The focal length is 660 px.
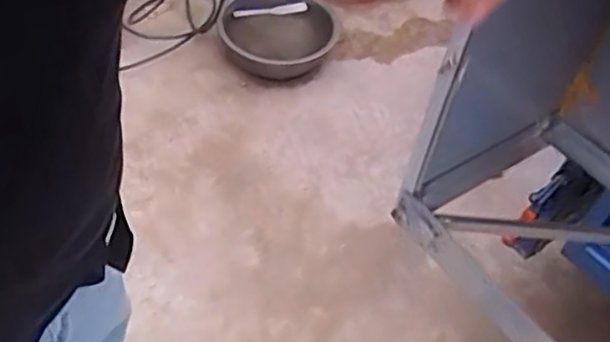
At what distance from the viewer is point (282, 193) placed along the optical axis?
1582 mm

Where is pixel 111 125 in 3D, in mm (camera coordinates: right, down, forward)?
(-127, -30, 420)

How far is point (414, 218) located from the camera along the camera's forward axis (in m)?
0.77

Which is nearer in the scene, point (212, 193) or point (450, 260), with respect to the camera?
point (450, 260)

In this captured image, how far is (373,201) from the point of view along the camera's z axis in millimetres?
1580

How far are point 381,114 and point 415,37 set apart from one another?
30.0 centimetres

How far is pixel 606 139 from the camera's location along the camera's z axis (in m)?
0.85

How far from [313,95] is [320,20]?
0.22m

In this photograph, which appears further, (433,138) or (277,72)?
(277,72)

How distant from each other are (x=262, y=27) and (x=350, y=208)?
1.967ft

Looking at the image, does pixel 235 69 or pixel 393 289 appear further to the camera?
pixel 235 69

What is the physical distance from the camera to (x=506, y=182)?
145.9cm

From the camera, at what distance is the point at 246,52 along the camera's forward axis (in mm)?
1738

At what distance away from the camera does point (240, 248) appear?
4.848 feet

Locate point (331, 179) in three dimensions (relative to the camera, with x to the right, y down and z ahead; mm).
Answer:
(61, 21, 1615)

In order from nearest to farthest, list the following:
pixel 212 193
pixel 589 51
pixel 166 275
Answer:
pixel 589 51
pixel 166 275
pixel 212 193

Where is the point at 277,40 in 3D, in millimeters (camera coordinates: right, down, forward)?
(-80, -366, 1826)

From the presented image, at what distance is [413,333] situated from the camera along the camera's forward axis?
1417 mm

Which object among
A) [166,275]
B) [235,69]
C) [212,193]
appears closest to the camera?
[166,275]

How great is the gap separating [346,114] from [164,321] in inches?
29.00

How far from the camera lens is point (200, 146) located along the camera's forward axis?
5.380 feet

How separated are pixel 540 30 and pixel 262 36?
41.95 inches

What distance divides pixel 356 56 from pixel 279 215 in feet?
1.98
